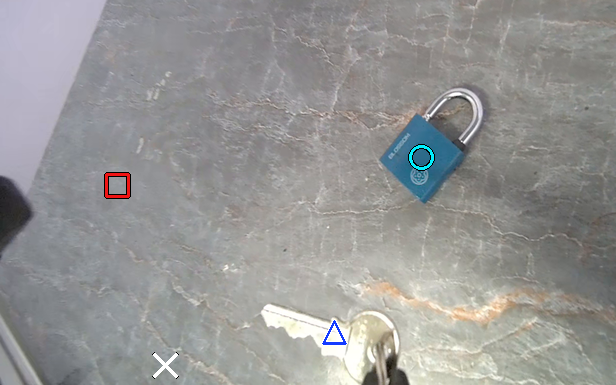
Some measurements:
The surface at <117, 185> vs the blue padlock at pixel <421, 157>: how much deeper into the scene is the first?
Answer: about 7.7 inches
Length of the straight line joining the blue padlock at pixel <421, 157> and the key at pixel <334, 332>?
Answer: about 4.5 inches
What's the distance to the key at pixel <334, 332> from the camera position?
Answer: about 8.4 inches
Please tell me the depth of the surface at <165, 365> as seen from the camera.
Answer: about 11.7 inches
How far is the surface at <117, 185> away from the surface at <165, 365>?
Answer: about 6.7 inches
